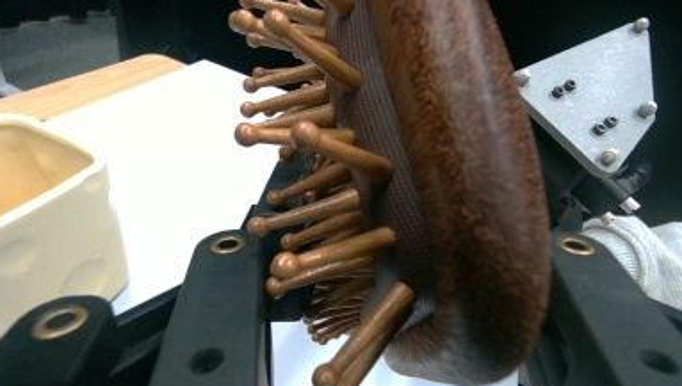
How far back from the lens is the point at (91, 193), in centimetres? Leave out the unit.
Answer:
20.7
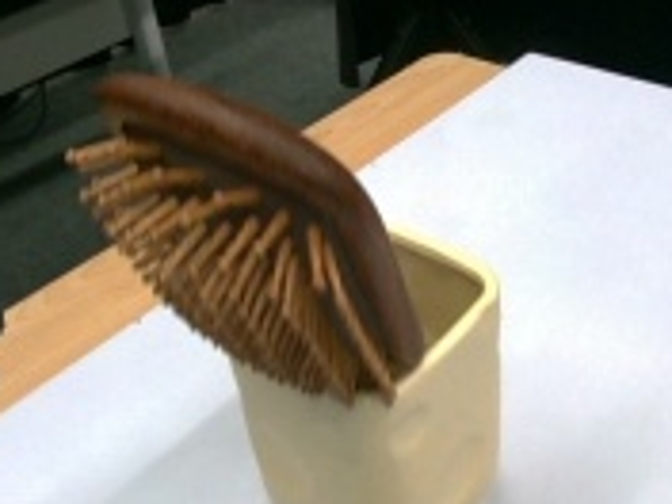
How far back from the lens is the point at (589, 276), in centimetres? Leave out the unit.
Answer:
45.8
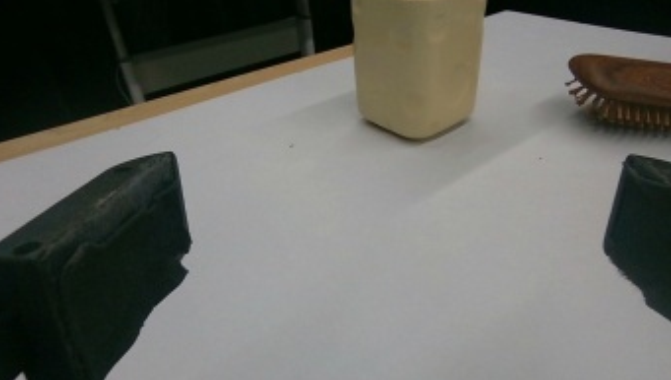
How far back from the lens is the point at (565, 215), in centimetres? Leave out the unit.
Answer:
25.2
